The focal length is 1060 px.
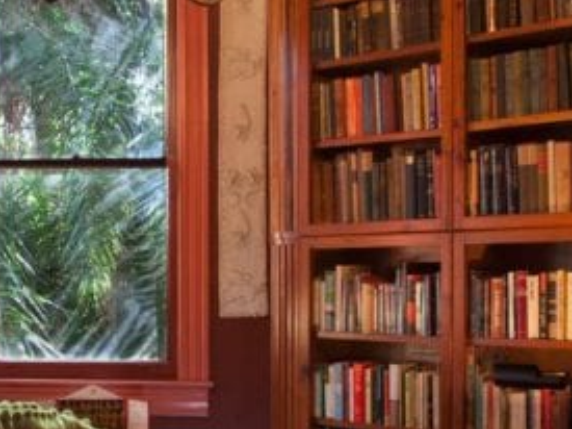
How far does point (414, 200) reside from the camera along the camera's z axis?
3934 millimetres

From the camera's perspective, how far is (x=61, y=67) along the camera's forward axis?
467 cm

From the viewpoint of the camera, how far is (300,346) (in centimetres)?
416

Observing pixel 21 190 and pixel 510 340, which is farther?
pixel 21 190

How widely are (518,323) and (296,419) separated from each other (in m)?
0.97

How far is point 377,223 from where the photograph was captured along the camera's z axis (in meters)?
3.99

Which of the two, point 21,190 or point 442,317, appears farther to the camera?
point 21,190

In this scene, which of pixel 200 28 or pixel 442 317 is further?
pixel 200 28

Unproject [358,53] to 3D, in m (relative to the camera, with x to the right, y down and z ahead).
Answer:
(0.27, -0.61, 4.12)

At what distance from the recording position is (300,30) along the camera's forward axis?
4.20 metres

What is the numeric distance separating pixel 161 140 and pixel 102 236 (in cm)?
50

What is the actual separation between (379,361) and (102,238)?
4.33 ft

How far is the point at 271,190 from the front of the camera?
4.29 meters

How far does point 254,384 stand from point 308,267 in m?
0.68

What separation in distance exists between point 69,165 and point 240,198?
30.7 inches

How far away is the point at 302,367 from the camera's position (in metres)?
4.15

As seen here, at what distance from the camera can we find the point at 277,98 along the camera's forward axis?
4.26m

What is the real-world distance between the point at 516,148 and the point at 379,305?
2.52 feet

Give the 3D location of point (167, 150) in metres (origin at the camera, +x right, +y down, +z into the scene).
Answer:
(-0.52, -0.28, 4.62)

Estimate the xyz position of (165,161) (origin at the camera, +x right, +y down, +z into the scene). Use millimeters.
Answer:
(-531, -231, 4604)

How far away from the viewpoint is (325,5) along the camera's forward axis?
4192mm
